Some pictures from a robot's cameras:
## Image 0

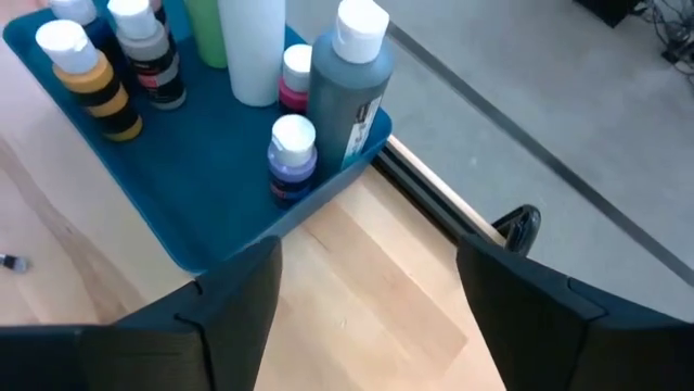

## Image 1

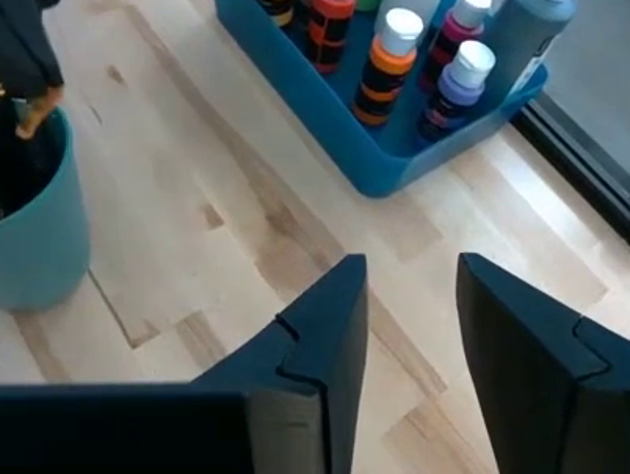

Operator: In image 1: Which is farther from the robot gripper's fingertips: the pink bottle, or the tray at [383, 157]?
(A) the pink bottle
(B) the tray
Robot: A
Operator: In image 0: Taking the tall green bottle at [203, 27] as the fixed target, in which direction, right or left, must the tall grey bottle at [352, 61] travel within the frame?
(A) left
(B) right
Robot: A
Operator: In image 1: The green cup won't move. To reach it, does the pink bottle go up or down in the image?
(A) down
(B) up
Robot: A
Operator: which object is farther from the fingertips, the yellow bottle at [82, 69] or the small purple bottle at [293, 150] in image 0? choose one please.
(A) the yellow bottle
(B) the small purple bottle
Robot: A
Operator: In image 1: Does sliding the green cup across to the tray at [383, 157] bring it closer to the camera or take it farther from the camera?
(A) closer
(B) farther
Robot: B
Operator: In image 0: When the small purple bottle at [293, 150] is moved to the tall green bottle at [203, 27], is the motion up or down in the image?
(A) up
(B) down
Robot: A
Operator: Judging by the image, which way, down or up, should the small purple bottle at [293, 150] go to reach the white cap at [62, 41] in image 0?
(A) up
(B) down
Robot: A
